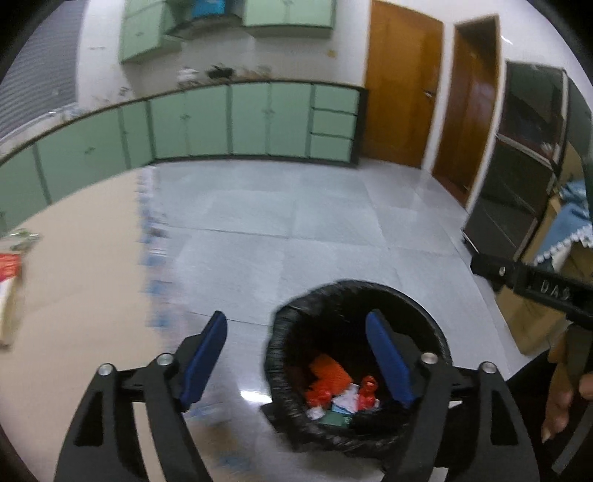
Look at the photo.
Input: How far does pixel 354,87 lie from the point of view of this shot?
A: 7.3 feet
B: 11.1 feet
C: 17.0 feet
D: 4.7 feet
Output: D: 4.7 feet
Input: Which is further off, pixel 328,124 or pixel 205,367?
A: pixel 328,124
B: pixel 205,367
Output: A: pixel 328,124
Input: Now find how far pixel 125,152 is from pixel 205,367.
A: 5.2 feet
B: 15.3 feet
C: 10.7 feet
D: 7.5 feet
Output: D: 7.5 feet
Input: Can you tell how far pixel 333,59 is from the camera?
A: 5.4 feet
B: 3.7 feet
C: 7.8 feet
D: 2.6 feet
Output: A: 5.4 feet
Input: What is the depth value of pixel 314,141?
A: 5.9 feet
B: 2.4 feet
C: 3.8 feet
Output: A: 5.9 feet
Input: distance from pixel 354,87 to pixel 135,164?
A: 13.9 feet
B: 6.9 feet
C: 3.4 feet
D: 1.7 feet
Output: B: 6.9 feet
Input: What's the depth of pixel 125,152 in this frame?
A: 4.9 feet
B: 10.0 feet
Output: A: 4.9 feet
